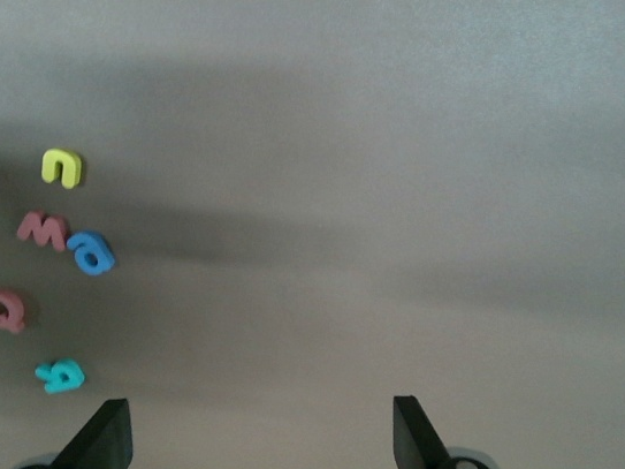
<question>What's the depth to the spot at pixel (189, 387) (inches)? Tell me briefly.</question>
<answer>Maybe 14.3 inches.</answer>
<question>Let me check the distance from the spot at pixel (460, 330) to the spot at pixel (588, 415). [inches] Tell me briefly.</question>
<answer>About 5.3 inches.</answer>
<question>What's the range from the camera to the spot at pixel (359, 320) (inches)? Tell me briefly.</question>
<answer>Depth: 13.2 inches.</answer>
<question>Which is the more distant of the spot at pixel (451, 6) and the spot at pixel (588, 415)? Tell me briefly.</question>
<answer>The spot at pixel (588, 415) lies farther out.</answer>
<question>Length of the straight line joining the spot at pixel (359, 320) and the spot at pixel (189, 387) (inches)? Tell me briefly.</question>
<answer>The distance is about 6.1 inches.</answer>
